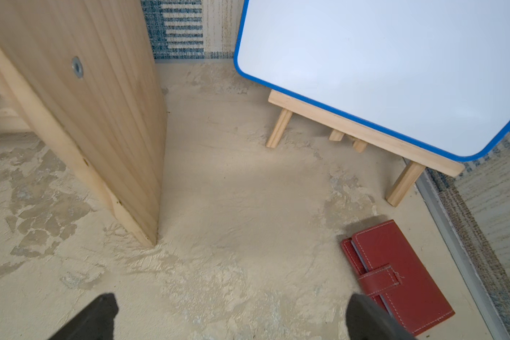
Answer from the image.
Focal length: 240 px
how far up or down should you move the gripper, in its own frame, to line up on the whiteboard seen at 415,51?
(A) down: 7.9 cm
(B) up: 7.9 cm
B
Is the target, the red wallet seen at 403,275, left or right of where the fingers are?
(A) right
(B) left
A
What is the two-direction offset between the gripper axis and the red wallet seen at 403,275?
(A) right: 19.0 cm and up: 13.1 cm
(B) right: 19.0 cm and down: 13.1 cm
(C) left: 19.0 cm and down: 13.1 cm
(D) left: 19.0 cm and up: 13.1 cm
B
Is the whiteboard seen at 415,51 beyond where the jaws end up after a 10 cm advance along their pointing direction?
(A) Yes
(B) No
A
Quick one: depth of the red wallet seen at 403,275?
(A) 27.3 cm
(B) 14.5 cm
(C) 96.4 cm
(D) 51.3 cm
A
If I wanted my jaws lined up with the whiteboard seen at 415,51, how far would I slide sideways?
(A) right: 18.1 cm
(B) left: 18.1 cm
A
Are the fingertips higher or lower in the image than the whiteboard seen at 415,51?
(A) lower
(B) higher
A
